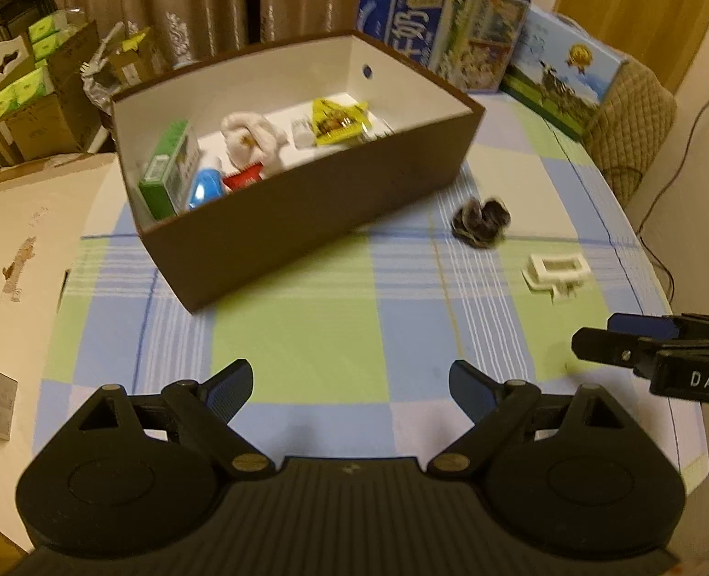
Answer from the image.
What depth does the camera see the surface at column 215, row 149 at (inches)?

15.7 inches or so.

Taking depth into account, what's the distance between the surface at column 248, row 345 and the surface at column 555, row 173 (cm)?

It comes to 50.8 centimeters.

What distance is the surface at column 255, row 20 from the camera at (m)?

The camera is 1.126 meters from the surface at column 255, row 20.

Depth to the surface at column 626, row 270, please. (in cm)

Somewhere near 38.2 centimeters.

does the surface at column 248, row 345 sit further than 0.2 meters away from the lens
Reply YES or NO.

YES.

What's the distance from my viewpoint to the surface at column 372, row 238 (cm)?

35.7 centimeters.

